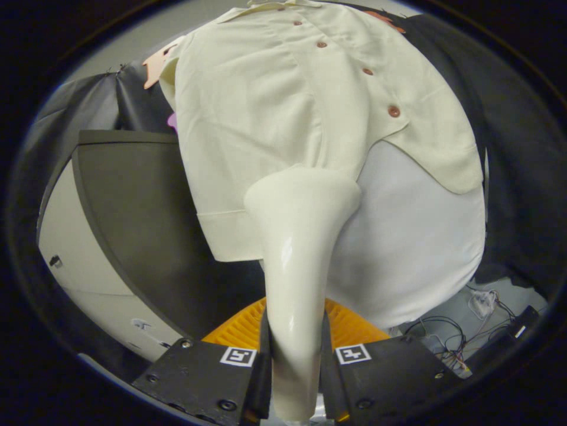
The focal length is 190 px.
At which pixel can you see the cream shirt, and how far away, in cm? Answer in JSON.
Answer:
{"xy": [269, 106], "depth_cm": 18.8}

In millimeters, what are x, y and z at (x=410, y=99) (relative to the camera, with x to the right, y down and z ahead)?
(161, -175, 167)

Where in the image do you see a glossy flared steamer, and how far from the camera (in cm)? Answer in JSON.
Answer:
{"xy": [297, 236], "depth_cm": 12.5}

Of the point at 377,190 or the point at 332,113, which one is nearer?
the point at 332,113

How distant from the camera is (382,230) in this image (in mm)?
206

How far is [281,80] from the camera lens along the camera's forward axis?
0.580 feet

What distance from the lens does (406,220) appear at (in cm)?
20.0

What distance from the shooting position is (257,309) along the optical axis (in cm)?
11.9

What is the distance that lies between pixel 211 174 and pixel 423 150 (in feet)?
0.844

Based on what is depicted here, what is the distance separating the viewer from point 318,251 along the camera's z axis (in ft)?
0.401

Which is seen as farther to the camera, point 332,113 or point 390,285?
point 390,285

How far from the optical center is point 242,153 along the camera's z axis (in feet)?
0.661

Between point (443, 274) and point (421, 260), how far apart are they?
0.058 m

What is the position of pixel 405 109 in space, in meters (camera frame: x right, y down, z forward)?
(0.148, -0.152, 0.172)

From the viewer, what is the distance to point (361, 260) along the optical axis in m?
0.210

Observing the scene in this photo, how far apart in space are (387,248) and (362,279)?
54 millimetres

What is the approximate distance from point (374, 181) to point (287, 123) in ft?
0.401

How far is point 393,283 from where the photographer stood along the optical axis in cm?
20.3
